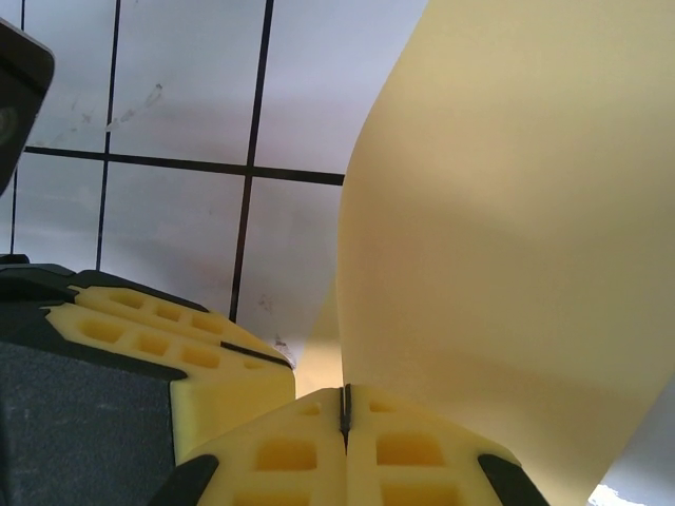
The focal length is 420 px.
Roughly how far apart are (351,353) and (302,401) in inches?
2.47

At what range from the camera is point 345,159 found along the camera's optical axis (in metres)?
0.142

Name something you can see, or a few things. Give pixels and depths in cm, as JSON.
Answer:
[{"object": "sheet", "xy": [506, 232], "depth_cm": 11.5}]

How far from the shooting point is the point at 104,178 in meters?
0.215

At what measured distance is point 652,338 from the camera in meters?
0.100

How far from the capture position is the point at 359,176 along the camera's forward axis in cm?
13.9

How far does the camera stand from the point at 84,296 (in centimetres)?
10.9

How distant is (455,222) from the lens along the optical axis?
4.83 inches

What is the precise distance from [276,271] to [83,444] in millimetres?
87

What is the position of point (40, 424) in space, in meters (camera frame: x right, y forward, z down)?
(-0.058, 0.080, 0.033)

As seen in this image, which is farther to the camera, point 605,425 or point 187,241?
point 187,241

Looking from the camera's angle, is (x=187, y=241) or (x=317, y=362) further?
(x=187, y=241)

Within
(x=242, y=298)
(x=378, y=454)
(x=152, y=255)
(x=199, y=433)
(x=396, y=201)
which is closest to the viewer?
(x=378, y=454)

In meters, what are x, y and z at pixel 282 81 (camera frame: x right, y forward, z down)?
(-0.021, 0.155, -0.066)

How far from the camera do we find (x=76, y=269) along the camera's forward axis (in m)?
0.231

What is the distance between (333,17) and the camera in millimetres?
143

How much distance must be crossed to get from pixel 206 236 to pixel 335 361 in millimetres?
78

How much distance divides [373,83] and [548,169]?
6.1 centimetres
